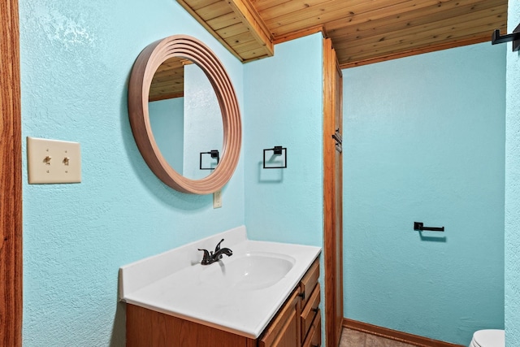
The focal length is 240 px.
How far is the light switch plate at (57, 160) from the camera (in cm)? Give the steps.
Edges: (27, 160), (81, 160)
Physical span ≈ 15.3 cm
Span in the image = 81 − 27 = 54 px
Distance from the camera = focal length × physical span ÷ span in the image = 240 × 15.3 ÷ 54 = 68.0 cm
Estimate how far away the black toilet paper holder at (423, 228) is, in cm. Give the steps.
Edges: (413, 226), (444, 230)
Physical span ≈ 23.8 cm
Span in the image = √((444 − 413)² + (230 − 226)²) = 31 px
Distance from the camera = focal length × physical span ÷ span in the image = 240 × 23.8 ÷ 31 = 184.3 cm
